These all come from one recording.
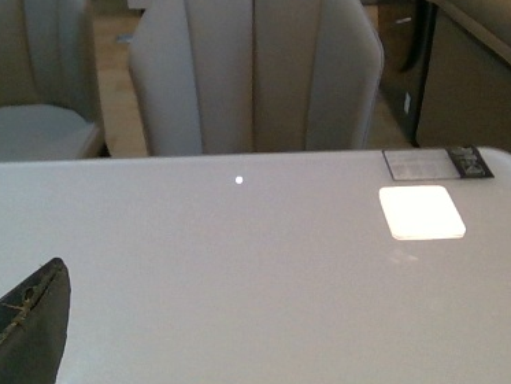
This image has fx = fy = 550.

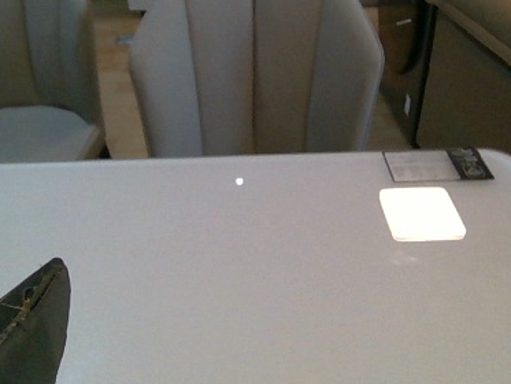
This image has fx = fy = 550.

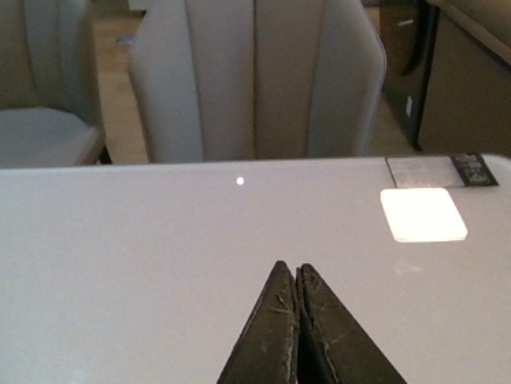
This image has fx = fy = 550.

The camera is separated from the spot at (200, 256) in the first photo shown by 620 mm.
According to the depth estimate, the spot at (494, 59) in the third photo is 1398 mm from the camera.
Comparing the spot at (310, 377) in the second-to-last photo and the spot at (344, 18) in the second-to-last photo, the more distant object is the spot at (344, 18) in the second-to-last photo.
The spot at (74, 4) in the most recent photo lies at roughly 1231 mm from the camera.
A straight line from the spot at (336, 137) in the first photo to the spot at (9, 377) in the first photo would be 1001 mm long.
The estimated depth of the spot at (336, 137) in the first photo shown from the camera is 1053 mm.
